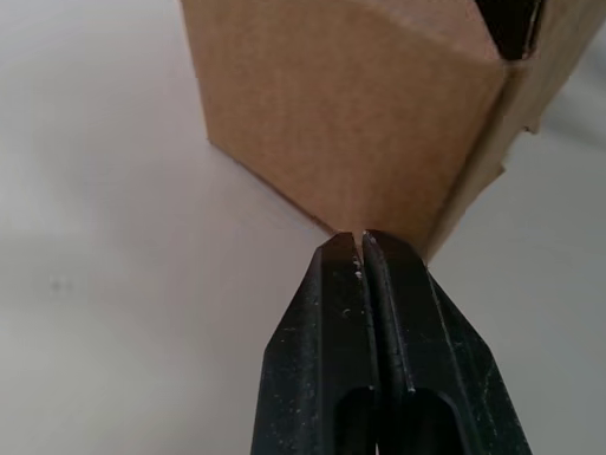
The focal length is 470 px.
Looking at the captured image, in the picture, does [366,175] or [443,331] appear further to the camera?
[366,175]

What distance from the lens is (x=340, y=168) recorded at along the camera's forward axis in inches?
3.68

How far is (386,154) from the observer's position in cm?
8.1

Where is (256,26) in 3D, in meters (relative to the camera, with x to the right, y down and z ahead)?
(-0.008, -0.037, 0.084)

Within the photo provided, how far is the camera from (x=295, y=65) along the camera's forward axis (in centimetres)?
8.3

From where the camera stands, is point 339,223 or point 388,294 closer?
point 388,294

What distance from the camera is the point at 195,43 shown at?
102mm

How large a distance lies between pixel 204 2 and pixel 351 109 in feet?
0.122

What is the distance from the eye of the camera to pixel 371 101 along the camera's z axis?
0.076 metres

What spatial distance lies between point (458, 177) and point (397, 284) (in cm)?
2.0

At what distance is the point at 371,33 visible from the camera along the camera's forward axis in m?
0.069

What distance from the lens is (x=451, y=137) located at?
70 mm

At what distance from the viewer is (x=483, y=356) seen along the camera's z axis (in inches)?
2.49

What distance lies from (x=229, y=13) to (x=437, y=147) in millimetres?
47

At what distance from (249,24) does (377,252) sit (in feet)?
0.156

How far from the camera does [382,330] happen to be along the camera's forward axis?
2.61 inches

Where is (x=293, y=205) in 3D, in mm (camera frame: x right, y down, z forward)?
(-2, -6, 129)

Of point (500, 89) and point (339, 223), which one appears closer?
point (500, 89)

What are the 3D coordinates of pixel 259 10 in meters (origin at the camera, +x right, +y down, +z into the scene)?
(-0.008, -0.038, 0.081)
